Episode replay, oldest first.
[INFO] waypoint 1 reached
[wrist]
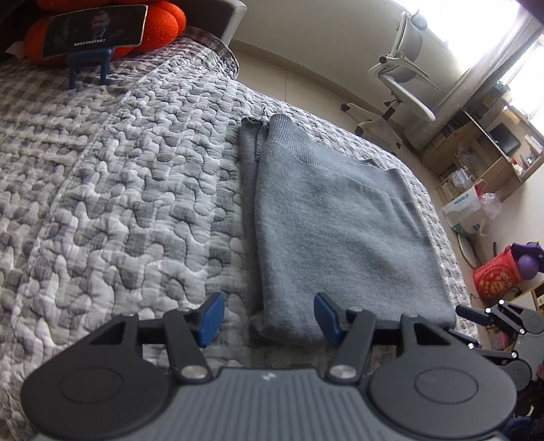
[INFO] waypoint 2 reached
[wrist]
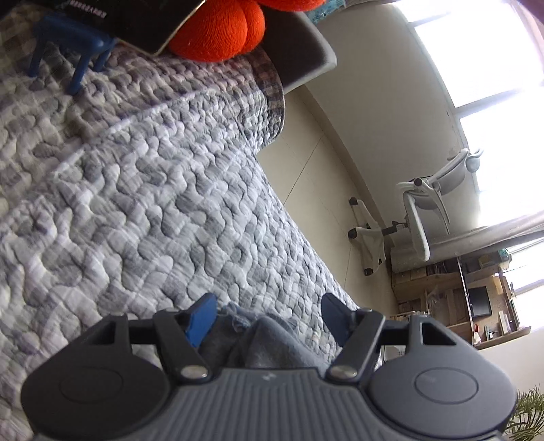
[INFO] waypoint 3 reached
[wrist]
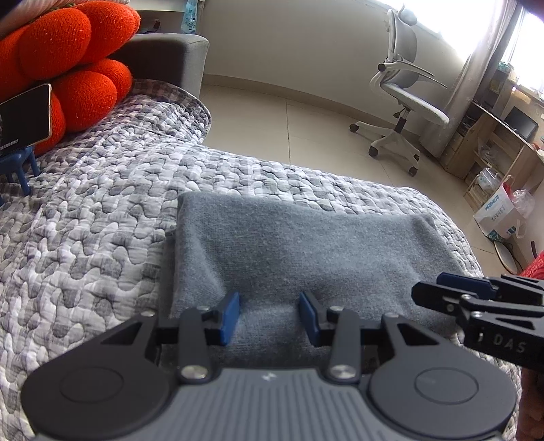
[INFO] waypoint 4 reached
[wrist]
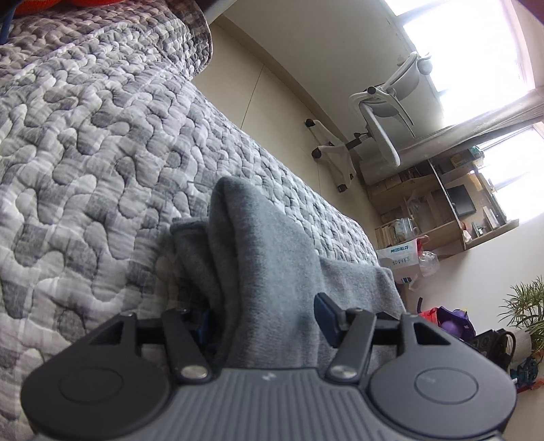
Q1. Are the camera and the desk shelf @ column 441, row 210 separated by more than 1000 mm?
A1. yes

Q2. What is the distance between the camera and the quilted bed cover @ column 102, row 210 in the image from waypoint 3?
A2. 212 mm

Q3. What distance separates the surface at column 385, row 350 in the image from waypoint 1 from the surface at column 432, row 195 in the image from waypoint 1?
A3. 1976 mm

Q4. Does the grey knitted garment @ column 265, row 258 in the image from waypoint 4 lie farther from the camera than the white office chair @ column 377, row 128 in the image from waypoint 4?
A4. no

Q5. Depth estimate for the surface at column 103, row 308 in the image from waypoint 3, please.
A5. 155 mm

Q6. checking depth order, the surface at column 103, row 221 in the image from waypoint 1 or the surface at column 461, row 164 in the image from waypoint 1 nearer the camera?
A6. the surface at column 103, row 221 in the image from waypoint 1

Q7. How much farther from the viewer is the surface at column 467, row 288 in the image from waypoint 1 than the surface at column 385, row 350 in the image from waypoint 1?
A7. 1022 mm

